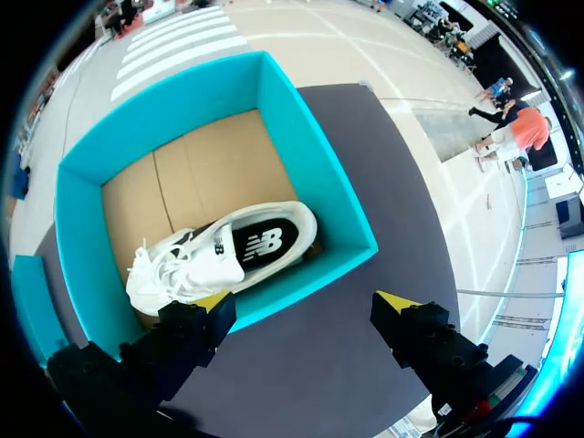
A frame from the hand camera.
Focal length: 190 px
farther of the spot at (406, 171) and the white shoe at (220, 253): the spot at (406, 171)
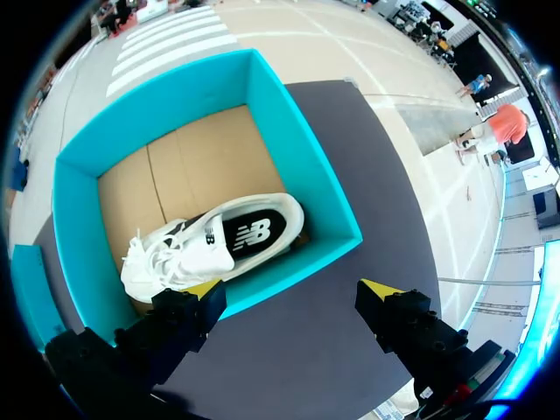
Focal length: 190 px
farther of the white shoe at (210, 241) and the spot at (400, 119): the spot at (400, 119)
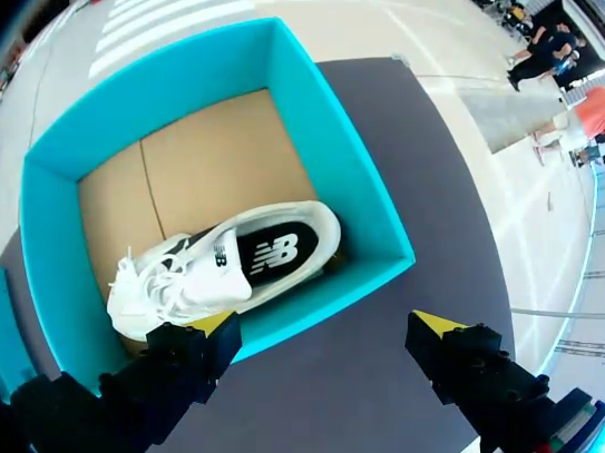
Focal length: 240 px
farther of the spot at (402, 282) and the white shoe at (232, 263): the spot at (402, 282)
